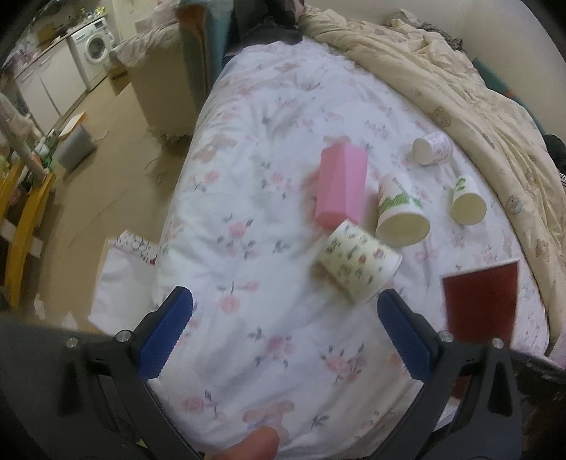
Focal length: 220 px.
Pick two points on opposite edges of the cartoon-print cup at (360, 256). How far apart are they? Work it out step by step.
Physical span ≈ 5.9 cm
Opposite edges: (341, 286), (374, 237)
Apparent span = √((374 − 341)² + (286 − 237)²) = 59 px
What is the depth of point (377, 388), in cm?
17.7
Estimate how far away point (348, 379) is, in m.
0.183
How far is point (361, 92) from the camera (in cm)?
43.3
